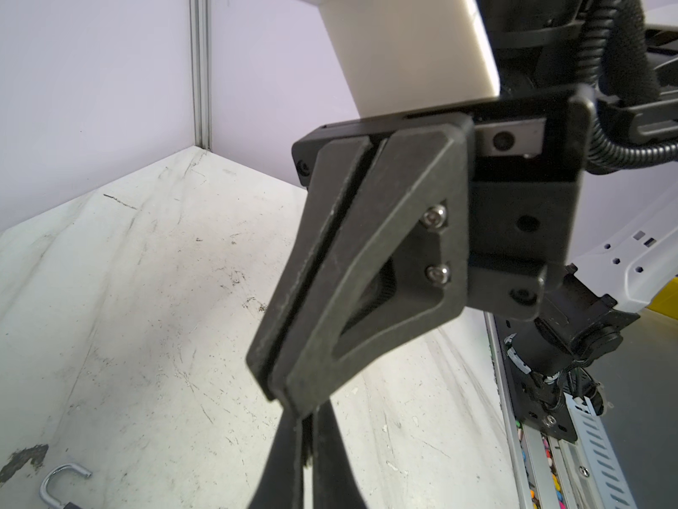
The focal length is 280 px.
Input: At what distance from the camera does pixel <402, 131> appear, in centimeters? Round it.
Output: 9 centimeters
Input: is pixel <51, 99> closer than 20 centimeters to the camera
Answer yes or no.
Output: no
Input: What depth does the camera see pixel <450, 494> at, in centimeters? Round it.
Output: 30 centimeters
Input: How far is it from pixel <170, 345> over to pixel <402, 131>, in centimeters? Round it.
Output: 34 centimeters
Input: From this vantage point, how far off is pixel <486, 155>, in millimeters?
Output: 97 millimeters
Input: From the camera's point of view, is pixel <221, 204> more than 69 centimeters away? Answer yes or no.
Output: no
